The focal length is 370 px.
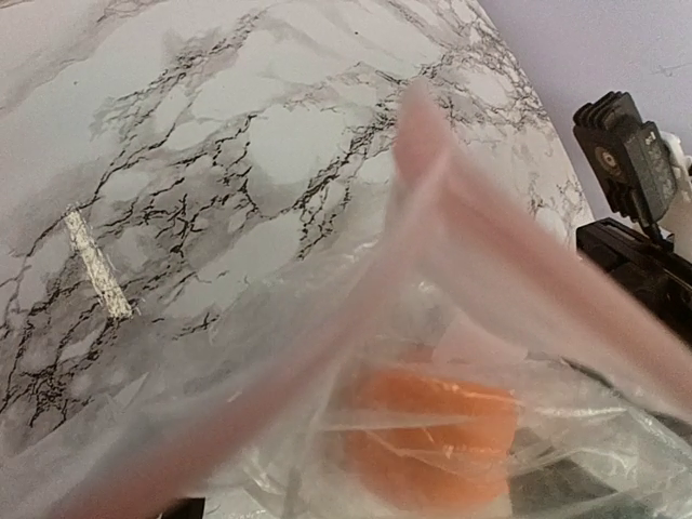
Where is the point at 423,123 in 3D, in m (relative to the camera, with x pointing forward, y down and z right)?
(0.243, -0.102, 0.050)

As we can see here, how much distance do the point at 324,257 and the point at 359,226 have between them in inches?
1.13

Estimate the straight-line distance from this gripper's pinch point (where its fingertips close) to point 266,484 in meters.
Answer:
0.067

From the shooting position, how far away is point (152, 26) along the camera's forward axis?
14.1 centimetres

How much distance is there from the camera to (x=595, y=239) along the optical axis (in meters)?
0.169

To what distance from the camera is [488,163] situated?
0.280m

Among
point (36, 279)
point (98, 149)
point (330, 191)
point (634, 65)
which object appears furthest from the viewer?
point (634, 65)

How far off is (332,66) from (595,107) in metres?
0.154

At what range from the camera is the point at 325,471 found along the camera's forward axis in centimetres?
14.5

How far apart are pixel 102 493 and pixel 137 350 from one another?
0.060 m

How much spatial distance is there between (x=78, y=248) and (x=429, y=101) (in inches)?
9.64

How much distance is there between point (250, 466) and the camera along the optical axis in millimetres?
133

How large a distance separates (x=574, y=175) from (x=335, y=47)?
14.63 inches

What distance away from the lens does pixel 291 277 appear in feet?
0.535

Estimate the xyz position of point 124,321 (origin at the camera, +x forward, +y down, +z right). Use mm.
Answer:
(119, 21, -86)

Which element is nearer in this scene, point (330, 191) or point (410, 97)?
point (330, 191)

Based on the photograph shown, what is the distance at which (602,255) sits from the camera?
0.159m

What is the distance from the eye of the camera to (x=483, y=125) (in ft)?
0.956

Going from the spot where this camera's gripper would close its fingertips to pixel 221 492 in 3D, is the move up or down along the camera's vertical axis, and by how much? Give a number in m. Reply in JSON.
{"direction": "down", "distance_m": 0.039}

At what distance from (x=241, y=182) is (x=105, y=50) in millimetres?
100

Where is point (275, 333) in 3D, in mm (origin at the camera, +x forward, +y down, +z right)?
(153, 29, -33)

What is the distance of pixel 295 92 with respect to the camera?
0.184 m

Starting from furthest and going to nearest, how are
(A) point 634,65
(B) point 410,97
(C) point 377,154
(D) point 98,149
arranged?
(A) point 634,65
(B) point 410,97
(C) point 377,154
(D) point 98,149

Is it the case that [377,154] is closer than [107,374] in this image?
No

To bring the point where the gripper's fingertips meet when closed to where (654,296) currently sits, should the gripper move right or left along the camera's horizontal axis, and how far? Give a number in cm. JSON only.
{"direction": "right", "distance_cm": 13.7}

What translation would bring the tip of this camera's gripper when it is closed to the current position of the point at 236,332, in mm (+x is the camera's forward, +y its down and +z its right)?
(51, -26, -49)

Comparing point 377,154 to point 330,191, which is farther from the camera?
point 377,154
